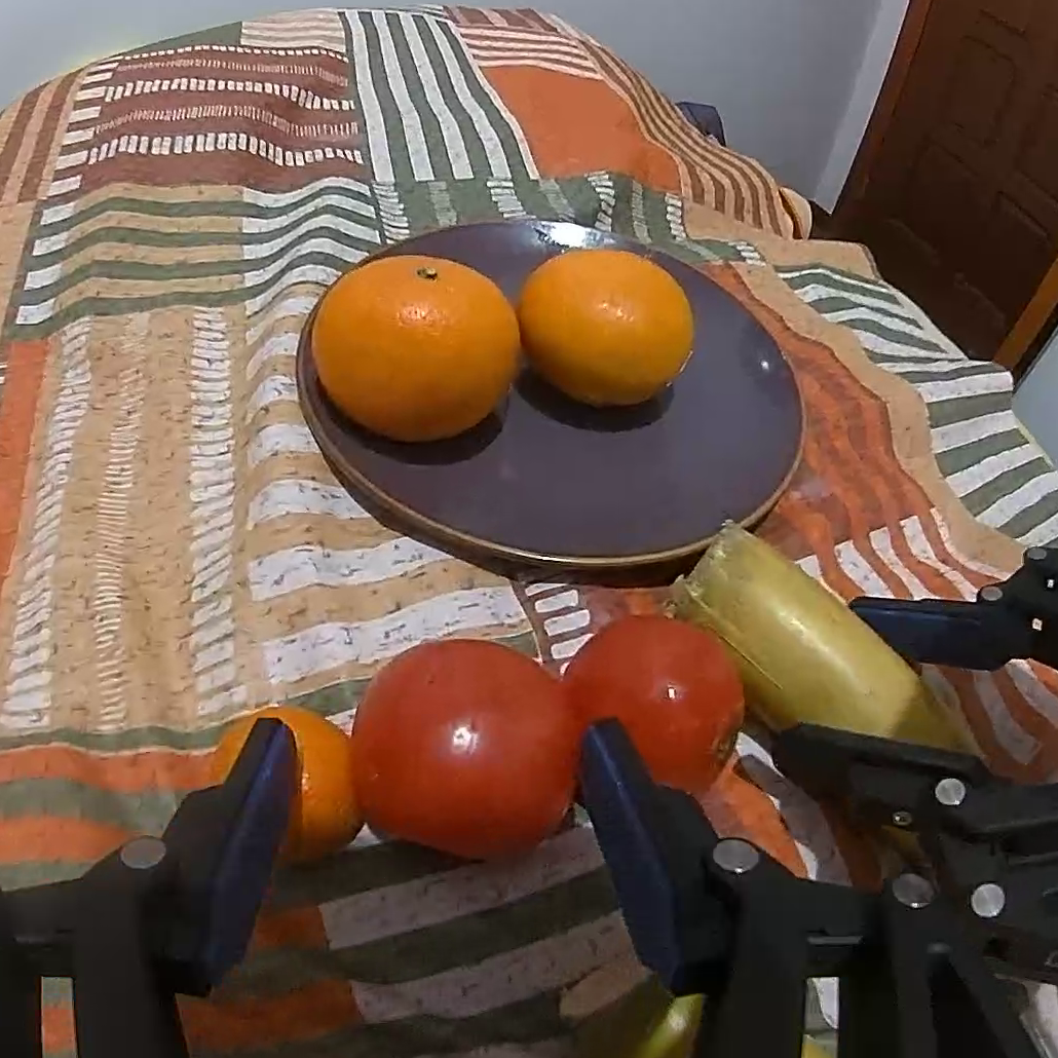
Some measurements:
If a zoomed-in crop is centered on the large orange at pixel column 412, row 337 and I want it on the round orange at pixel column 605, row 323 instead, which way do I slide the crop, left or right? Answer: right
To stack the round orange at pixel column 605, row 323 on top of the large orange at pixel column 412, row 337, which way across the picture must the round orange at pixel column 605, row 323 be moved, left or right? Answer: left
